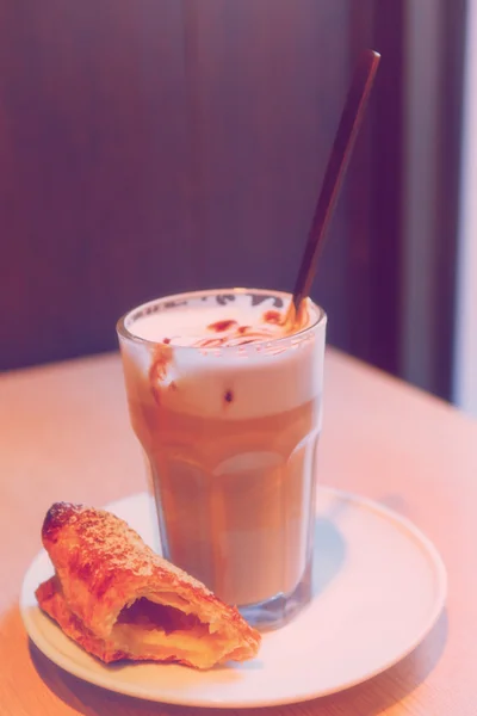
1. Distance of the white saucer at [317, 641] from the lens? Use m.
0.478 meters.
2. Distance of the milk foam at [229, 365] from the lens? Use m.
0.479 meters.
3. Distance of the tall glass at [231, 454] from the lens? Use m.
0.496 meters.
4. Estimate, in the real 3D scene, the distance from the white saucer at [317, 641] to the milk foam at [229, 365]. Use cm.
11.4 centimeters.
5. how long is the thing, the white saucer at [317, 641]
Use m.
0.158 meters.
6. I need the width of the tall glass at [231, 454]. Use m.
0.072 meters.
